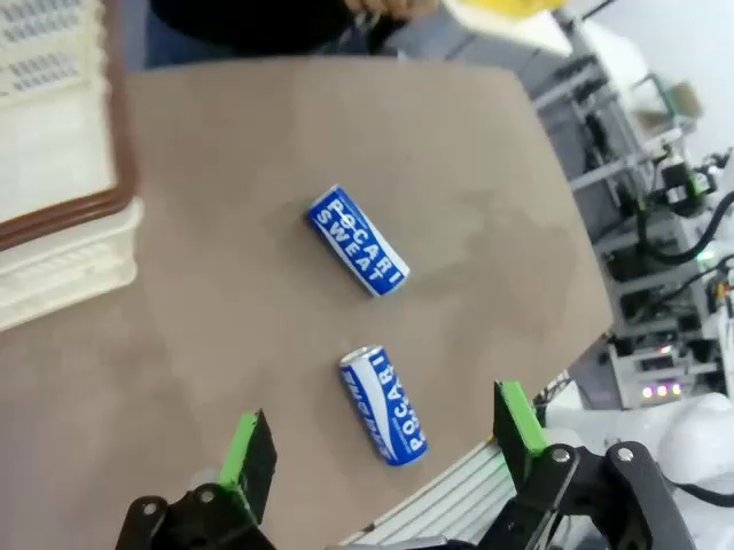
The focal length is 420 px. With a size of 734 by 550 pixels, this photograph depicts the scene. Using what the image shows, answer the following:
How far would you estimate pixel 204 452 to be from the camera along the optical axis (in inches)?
14.73

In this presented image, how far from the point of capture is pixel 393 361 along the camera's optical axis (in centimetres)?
54.3

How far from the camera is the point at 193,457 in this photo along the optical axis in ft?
1.198

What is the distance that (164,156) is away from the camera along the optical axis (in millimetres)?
423

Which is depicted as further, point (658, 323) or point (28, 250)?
point (658, 323)

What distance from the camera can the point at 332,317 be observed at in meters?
0.504

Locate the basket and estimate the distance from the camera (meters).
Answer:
(57, 172), 0.341 meters

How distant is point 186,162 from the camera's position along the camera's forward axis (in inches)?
17.23

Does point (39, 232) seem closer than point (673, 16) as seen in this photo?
Yes

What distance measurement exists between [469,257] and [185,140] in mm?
486

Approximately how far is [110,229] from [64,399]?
21.6cm

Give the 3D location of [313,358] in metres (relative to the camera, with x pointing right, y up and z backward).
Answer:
(-0.054, -0.086, -0.475)

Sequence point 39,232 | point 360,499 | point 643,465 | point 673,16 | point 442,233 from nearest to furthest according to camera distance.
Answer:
point 643,465 < point 39,232 < point 360,499 < point 442,233 < point 673,16

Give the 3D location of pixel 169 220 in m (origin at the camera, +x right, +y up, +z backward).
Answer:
(-0.204, 0.068, -0.410)

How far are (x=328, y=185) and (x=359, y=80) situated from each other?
9.18 inches

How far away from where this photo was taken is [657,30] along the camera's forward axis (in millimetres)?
2332

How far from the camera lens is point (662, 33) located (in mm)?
2316

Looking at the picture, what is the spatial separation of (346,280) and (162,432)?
0.290 metres
